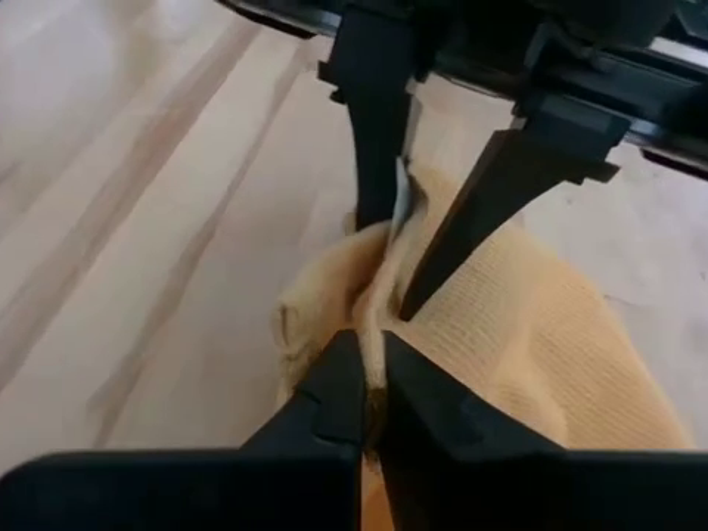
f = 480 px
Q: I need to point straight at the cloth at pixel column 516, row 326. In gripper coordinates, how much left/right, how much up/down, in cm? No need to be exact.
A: Move the gripper 8 cm right and 5 cm down.
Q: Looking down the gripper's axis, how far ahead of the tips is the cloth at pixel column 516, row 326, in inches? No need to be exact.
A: Approximately 4 in.
